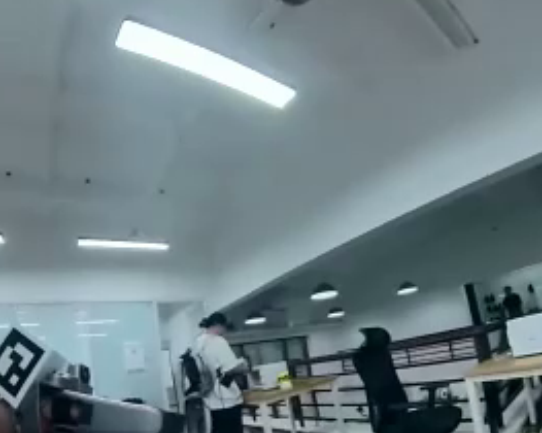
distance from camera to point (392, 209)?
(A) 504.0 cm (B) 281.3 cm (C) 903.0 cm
B
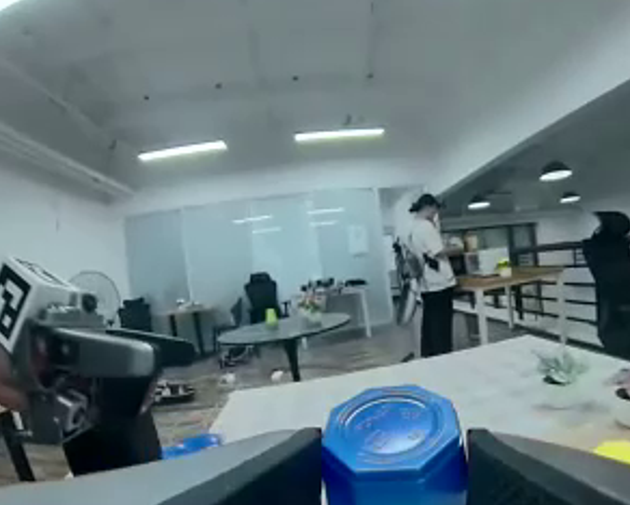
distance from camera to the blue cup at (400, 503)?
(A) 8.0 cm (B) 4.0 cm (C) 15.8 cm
A
